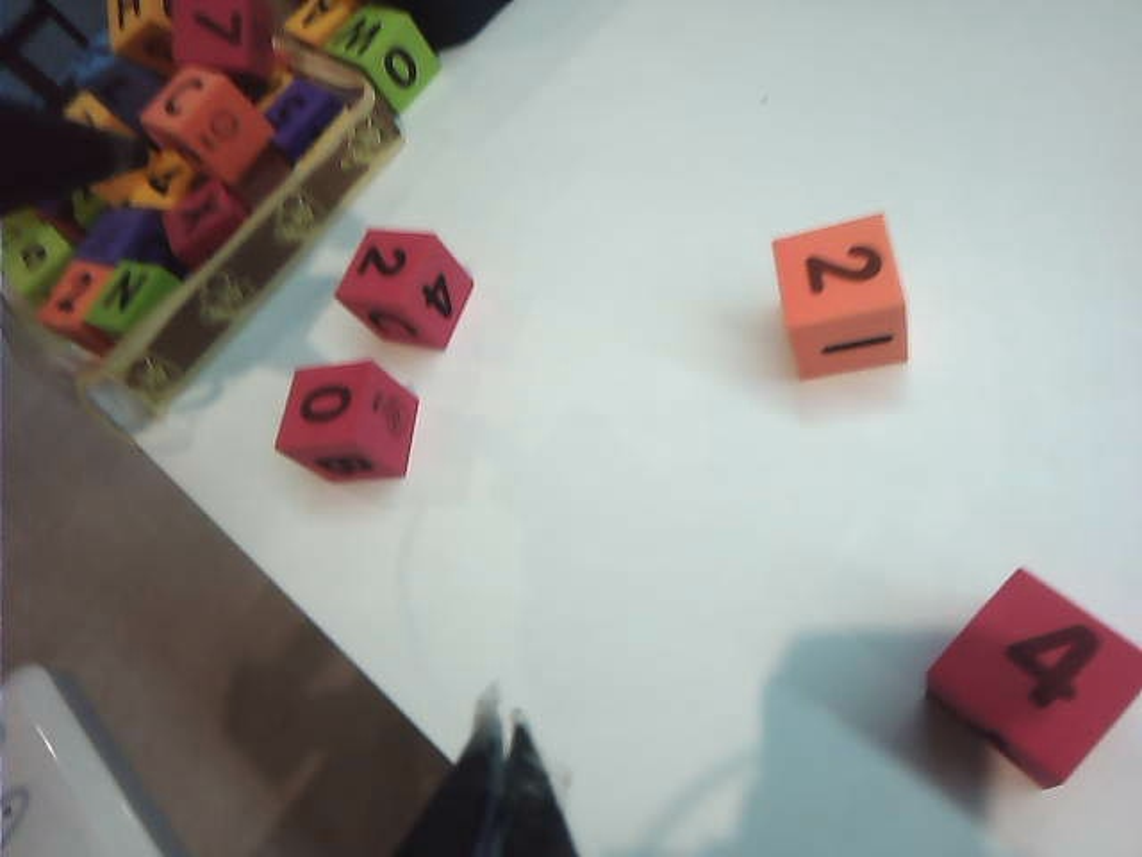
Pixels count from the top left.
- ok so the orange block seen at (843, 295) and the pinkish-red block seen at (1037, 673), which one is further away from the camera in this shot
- The orange block is farther.
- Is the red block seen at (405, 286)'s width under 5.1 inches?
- yes
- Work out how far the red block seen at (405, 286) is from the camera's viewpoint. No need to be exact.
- 45 centimeters.
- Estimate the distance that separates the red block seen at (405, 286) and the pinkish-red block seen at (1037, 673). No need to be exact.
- About 35 centimeters.
